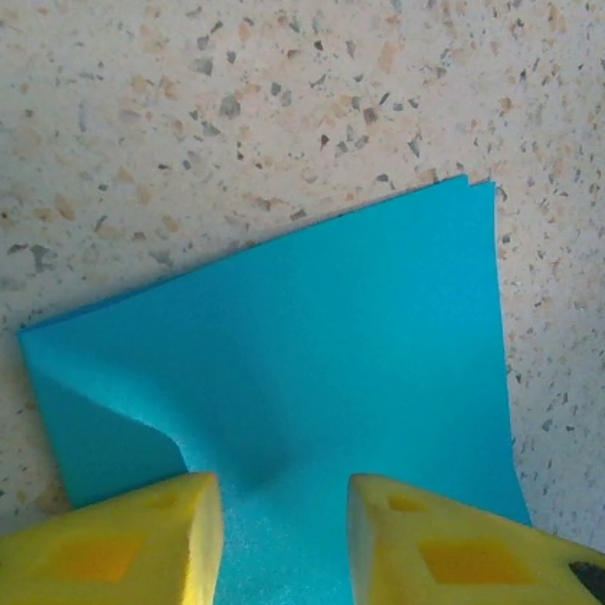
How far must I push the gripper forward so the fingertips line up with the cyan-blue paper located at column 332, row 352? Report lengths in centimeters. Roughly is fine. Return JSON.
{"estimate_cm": 2}

